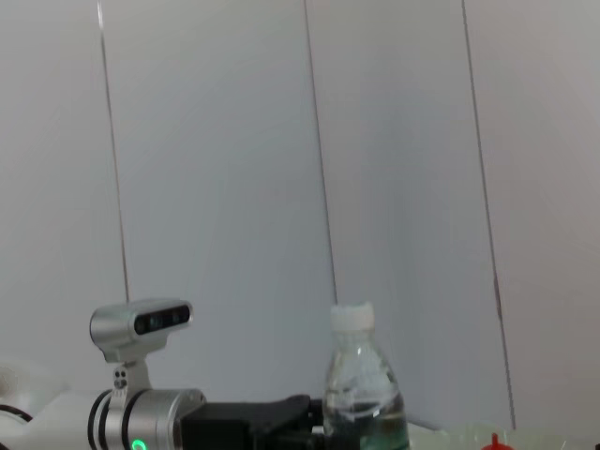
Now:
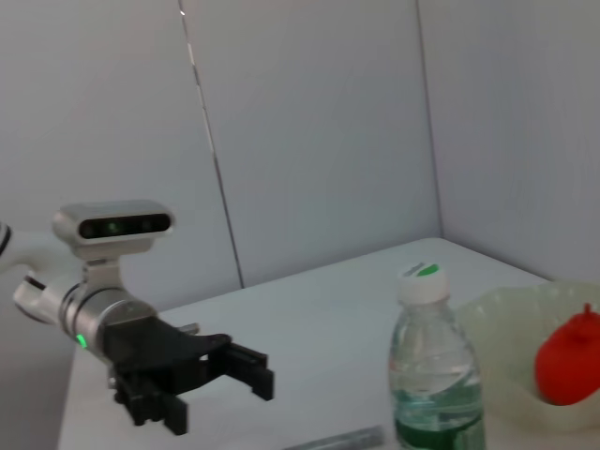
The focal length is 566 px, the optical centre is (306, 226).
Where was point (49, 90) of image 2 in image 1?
out of view
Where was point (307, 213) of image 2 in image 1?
[217, 369]
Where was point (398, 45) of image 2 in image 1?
[310, 218]
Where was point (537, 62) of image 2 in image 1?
[431, 234]
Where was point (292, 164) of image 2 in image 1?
[206, 318]
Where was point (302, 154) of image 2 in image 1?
[217, 308]
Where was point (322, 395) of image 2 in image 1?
out of view
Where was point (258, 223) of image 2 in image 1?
[165, 377]
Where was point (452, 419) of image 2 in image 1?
out of view
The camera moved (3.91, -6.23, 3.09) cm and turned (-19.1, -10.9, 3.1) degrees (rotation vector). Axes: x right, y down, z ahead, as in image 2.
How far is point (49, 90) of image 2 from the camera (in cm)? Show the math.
Same point in image 1: out of view, so can't triangulate
Depth by eye ≈ 78.7 cm
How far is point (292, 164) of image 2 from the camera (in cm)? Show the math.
Same point in image 1: (206, 318)
Lens distortion: small
Without the rotation = (206, 318) rotated by (19.1, 10.9, -3.1) degrees = (315, 129)
Parallax in y = 129 − 164 = -35 px
Pixels from centre = 129 − 226 = -97 px
Depth = (focal length × move down − pixels from centre × move ahead) / parallax = (566 × (-6.23) − (-97) × 3.09) / (-35) = (-3526.18 − (-299.73)) / (-35) = -3226.45 / (-35) = 92.2 cm
